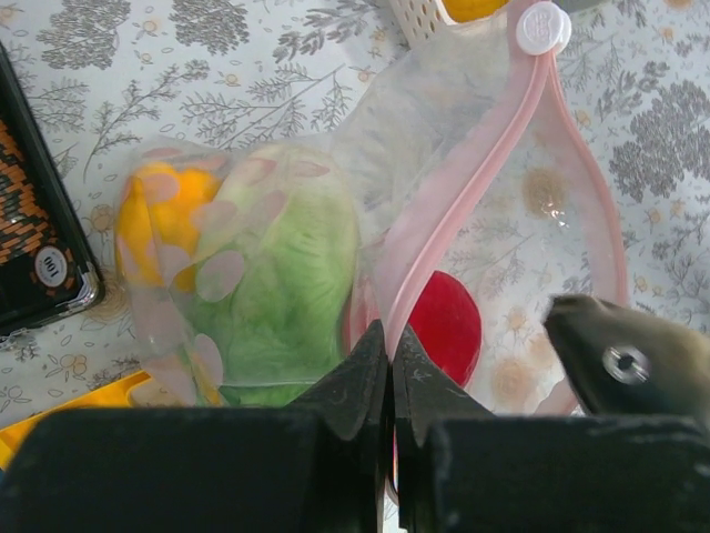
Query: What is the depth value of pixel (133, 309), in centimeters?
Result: around 35.1 centimeters
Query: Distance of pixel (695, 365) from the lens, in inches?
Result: around 4.5 inches
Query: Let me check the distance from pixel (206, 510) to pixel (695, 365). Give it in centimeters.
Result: around 12.8 centimeters
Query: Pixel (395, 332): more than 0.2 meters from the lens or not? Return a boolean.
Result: false
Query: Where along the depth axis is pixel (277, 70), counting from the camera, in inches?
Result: around 15.7 inches
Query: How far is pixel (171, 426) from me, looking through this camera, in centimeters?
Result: around 3.5 centimeters
